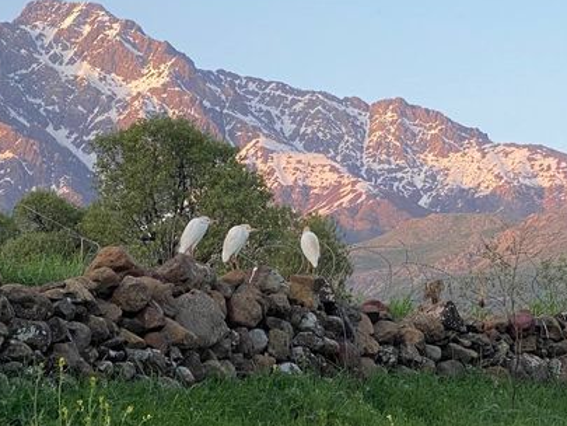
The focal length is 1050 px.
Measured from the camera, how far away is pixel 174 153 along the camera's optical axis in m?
40.9

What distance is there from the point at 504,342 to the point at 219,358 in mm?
4141

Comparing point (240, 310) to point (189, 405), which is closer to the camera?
point (189, 405)

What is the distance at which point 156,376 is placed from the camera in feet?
26.5

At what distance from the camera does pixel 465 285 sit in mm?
13496

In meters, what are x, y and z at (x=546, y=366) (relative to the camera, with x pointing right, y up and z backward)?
(2.90, -1.69, -11.62)

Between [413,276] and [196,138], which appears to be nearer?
[413,276]

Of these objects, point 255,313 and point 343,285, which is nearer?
point 255,313

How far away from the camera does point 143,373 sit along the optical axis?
8.06 meters

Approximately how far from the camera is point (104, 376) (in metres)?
7.64

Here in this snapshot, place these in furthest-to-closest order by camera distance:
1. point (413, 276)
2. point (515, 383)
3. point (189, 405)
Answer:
point (413, 276) > point (515, 383) > point (189, 405)

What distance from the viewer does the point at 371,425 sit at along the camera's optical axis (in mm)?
7483

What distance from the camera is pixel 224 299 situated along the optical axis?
9416 millimetres

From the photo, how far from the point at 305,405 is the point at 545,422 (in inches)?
96.1

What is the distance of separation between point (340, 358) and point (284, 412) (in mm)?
2472

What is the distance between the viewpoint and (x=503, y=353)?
38.1ft

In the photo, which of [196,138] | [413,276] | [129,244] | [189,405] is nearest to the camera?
[189,405]

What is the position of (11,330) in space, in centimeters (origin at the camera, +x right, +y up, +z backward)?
(-195, -84, -744)

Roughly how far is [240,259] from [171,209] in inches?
1073

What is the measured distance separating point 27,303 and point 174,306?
5.02 ft

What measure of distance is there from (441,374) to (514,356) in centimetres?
121

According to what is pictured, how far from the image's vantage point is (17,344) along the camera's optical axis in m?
7.35

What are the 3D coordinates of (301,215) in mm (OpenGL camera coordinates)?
(766, -89, -44307)
